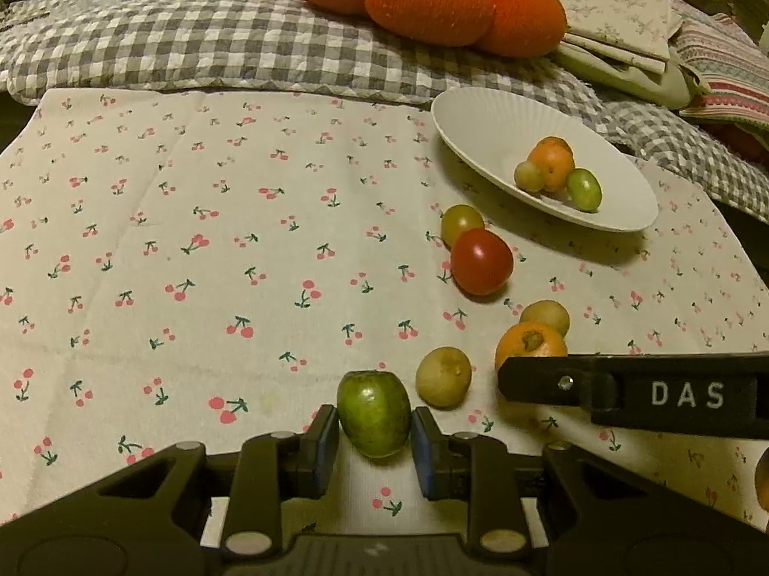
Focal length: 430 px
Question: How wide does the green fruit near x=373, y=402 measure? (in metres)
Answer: 0.025

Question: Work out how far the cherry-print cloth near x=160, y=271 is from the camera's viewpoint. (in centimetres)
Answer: 21.9

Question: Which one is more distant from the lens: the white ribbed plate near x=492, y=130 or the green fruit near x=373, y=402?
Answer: white ribbed plate

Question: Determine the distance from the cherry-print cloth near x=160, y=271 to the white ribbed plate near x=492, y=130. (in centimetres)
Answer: 30.7

